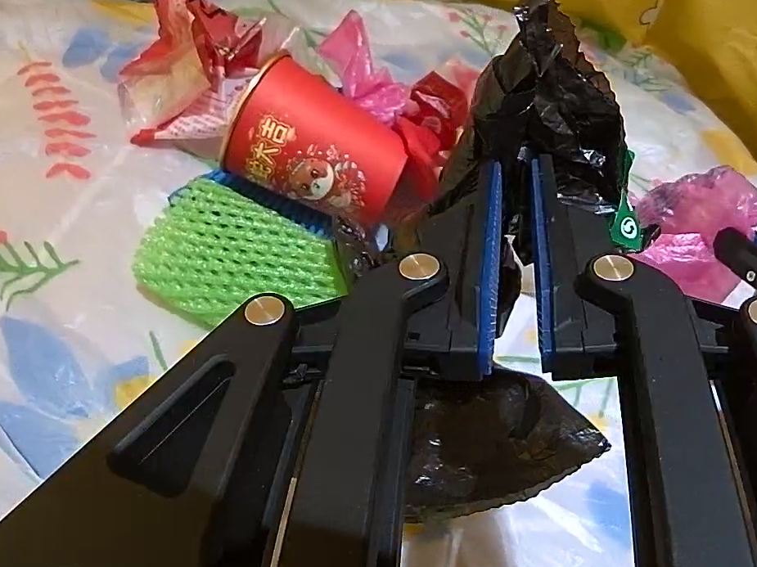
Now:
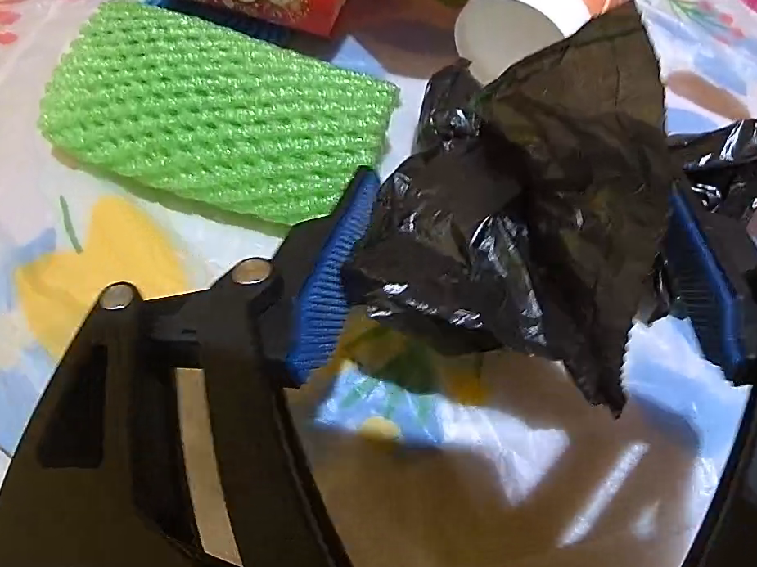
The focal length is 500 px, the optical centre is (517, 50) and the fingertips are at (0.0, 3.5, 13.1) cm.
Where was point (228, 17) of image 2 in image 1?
[291, 207]
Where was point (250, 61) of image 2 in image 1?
[322, 261]
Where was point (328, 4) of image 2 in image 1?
[376, 211]
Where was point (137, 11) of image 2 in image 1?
[223, 196]
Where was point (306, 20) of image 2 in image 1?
[357, 219]
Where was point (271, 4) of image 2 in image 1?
[329, 204]
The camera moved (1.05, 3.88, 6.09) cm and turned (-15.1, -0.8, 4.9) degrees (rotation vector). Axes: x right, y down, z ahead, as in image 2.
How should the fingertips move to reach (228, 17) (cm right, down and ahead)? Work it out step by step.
Match in image 1: (291, 207)
Lens distortion: too large to triangulate
Depth ≈ 18.5 cm
Right of the camera ≈ -12.1 cm
Down from the camera ≈ -1.4 cm
Offset = (right, down, depth) - fingertips = (-12.1, -1.4, 18.5) - (0.0, 3.5, 13.1) = (-12.1, -4.9, 5.4) cm
Is that point where the fingertips would close? no
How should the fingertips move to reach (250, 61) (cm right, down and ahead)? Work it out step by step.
Match in image 1: (322, 261)
Lens distortion: large, but it has little effect on this depth
Without the rotation = (322, 261) rotated by (15.1, 0.8, -4.9) degrees = (356, 132)
Disparity in x = 356 - 250 = 106 px
Pixels from centre = 356 - 517 = -161 px
Depth = (focal length × move right - pixels from centre × move ahead) / disparity = (500 × 1.05 - (-161) × 6.09) / 106 = (525 - (-980.49)) / 106 = 1505.49 / 106 = 14.2 cm
Right of the camera ≈ -8.4 cm
Down from the camera ≈ 0.4 cm
Offset = (right, down, depth) - fingertips = (-8.4, 0.4, 14.2) - (0.0, 3.5, 13.1) = (-8.4, -3.1, 1.1) cm
Is that point where the fingertips would close? no
